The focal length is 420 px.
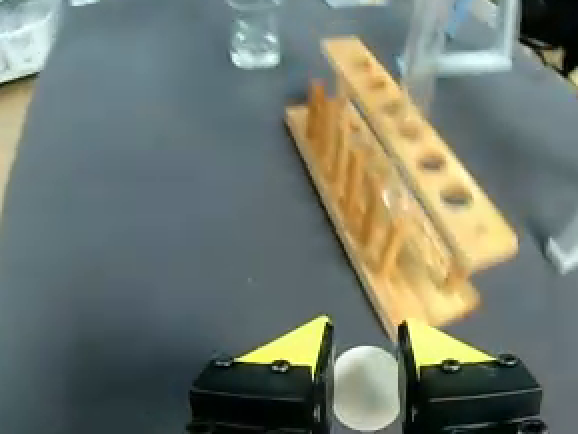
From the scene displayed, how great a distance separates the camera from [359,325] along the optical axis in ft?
0.92

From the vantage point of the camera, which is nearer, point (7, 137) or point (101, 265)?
point (101, 265)

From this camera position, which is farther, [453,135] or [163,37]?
[163,37]

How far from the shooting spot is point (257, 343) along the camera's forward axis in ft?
0.90

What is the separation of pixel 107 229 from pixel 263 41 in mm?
268

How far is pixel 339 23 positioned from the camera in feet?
1.83

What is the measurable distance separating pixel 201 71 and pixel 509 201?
0.37 metres

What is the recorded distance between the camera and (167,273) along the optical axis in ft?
1.01

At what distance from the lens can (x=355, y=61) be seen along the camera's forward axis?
33.1 cm

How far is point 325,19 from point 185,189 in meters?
0.36

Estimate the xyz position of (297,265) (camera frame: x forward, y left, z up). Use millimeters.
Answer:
(312, -5, -35)

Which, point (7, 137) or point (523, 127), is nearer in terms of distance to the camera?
point (523, 127)

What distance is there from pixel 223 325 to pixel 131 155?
0.649 ft

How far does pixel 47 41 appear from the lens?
1619mm

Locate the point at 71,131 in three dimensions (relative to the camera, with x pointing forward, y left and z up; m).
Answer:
(0.410, 0.241, 0.084)

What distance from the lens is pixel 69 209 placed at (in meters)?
0.34

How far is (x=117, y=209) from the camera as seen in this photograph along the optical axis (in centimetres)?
34.6
